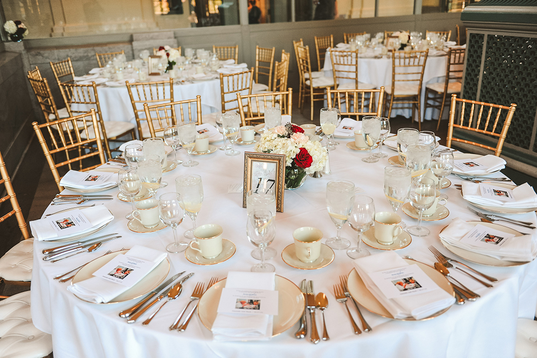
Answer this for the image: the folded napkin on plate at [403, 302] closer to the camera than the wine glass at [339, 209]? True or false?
True
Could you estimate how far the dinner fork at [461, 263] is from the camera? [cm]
142.1 centimetres
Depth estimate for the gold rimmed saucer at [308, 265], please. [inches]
56.1 inches
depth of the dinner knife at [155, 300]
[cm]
133.3 centimetres
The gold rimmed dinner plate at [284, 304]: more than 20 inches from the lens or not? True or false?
True
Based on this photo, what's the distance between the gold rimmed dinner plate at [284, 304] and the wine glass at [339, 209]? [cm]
32.0 centimetres
